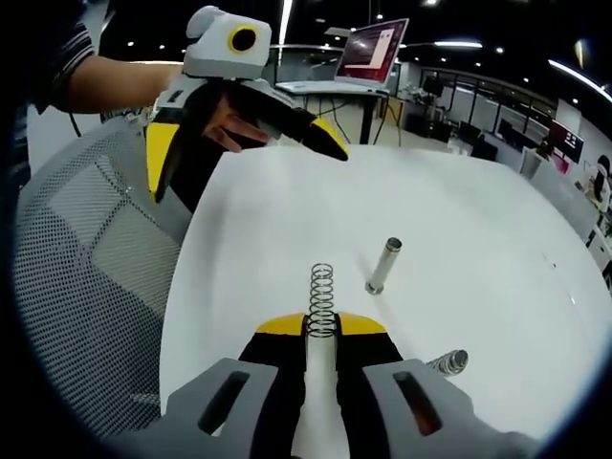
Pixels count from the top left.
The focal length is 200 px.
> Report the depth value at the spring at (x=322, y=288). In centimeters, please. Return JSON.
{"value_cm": 17.3}
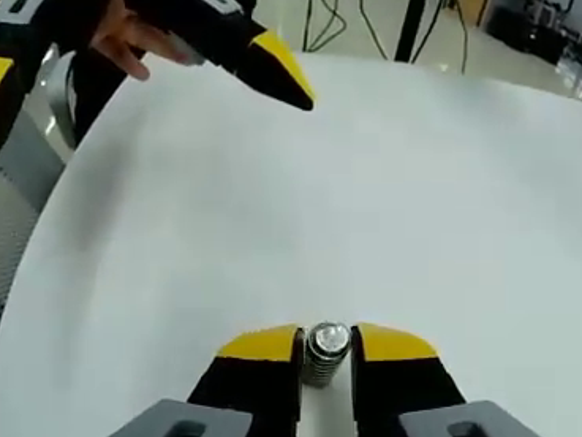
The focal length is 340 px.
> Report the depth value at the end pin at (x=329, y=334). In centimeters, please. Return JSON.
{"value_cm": 11.9}
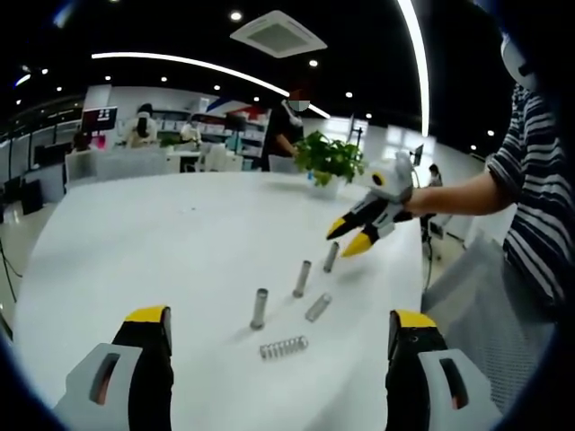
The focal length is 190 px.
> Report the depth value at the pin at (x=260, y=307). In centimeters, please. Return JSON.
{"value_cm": 18.6}
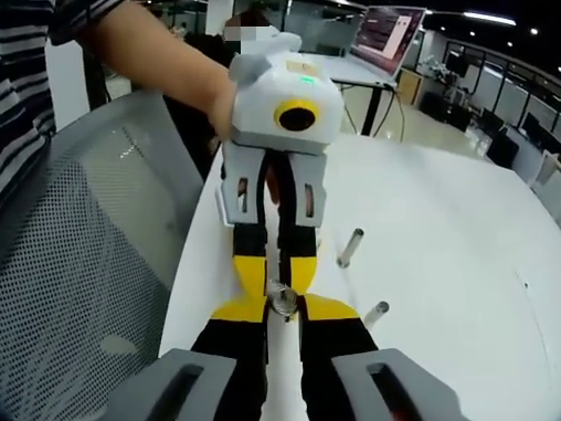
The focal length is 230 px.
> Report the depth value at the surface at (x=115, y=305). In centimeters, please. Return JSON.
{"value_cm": 17.5}
